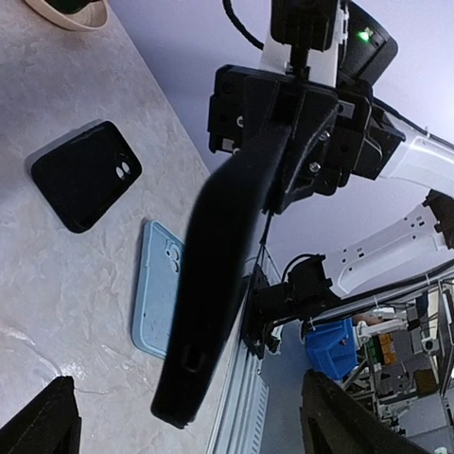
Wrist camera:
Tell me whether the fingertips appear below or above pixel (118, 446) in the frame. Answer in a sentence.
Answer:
The fingertips appear above pixel (118, 446) in the frame.
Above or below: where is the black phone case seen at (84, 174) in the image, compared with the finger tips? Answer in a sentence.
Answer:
In the image, the black phone case seen at (84, 174) is above the finger tips.
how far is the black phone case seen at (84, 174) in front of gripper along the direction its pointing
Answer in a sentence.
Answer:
Ignoring sideways offset, the black phone case seen at (84, 174) is ahead of the fingertips along the gripper's pointing direction by 0.240m.
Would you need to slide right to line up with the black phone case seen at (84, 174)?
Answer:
no
